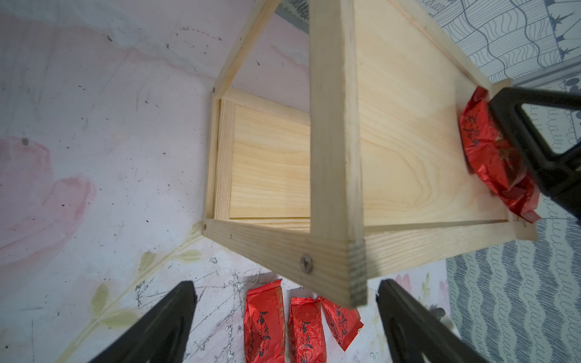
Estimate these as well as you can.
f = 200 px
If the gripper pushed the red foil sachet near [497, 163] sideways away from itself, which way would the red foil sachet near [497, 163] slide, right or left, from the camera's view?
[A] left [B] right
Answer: B
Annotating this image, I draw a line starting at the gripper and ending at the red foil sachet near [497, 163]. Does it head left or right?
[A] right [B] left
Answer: A
